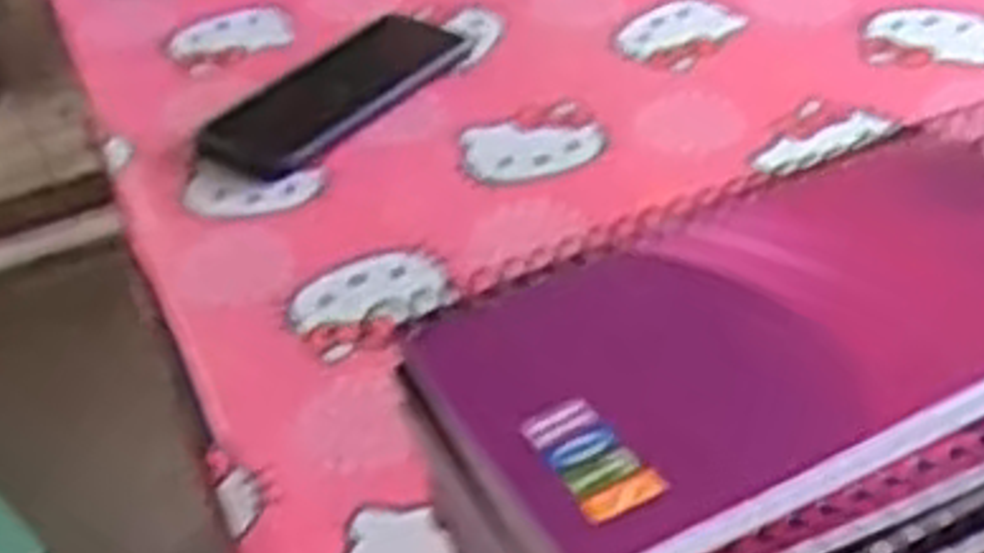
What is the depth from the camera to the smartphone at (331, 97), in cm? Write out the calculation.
Edges: (221, 166), (445, 26)
Real span across the view ≈ 15.5 cm
Apparent span = √((445 - 221)² + (166 - 26)²) = 264 px
Focal length ≈ 1520 px
Depth = focal length × real span / apparent span = 1520 × 15.5 / 264 = 89.2 cm
